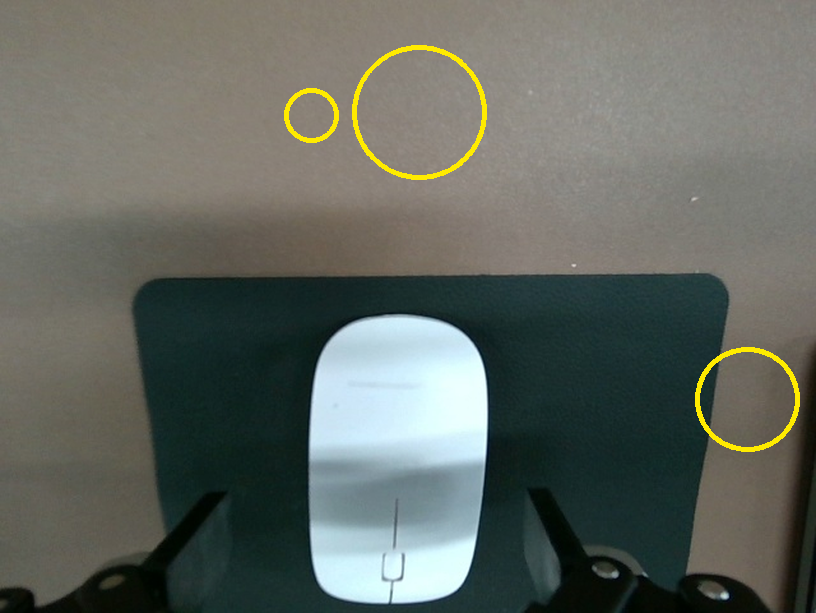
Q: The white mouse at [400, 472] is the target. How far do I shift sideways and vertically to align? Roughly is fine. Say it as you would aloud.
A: Right by six millimetres, then up by eight millimetres
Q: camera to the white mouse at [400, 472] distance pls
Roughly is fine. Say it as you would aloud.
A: One hundred sixty-seven millimetres
